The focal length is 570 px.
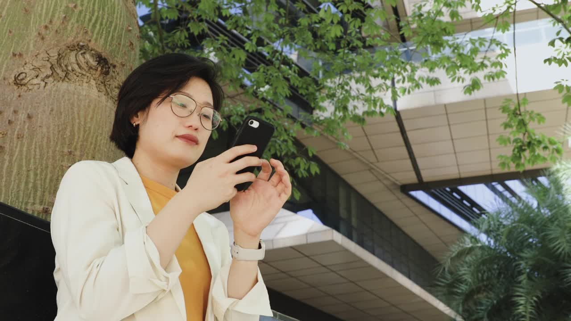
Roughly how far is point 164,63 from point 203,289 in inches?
24.2

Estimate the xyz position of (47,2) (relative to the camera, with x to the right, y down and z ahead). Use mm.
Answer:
(-1003, -667, 2389)

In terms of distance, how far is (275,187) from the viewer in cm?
140

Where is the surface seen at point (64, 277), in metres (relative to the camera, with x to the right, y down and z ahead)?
(-0.45, 0.24, 1.17)

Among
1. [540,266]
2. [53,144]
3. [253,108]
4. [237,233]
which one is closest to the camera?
[237,233]

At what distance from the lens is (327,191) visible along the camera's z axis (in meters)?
15.0

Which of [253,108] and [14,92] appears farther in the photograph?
[253,108]

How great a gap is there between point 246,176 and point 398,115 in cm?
1212

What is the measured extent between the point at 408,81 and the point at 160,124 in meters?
6.63

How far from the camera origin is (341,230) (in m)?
14.0

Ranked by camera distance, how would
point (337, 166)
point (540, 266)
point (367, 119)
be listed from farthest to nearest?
point (337, 166), point (367, 119), point (540, 266)

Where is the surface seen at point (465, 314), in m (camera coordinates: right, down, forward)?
(3.69, 3.15, 11.66)

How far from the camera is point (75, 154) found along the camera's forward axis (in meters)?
2.16

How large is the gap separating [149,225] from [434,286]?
62.6ft

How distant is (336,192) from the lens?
15.8 m

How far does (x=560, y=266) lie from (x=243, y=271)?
1035 cm

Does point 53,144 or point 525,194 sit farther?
point 525,194

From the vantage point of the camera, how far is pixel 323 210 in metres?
14.1

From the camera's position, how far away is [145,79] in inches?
60.0

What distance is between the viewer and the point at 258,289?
1452 mm

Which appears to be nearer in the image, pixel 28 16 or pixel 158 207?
pixel 158 207

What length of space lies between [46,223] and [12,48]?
1.05 m

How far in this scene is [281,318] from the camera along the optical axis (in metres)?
2.48
